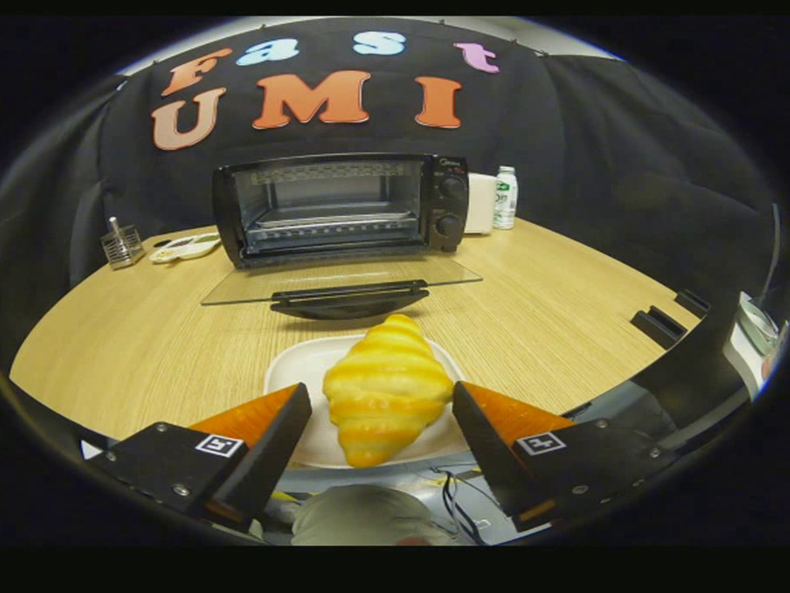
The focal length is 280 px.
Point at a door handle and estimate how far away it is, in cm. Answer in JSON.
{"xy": [350, 299], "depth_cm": 26.2}
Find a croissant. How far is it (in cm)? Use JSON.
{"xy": [387, 389], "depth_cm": 12.8}
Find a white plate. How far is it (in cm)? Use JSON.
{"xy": [294, 370], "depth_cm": 21.1}
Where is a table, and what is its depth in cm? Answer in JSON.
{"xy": [169, 332], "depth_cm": 25.2}
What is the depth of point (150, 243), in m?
0.622
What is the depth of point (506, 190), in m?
0.565
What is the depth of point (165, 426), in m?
0.072
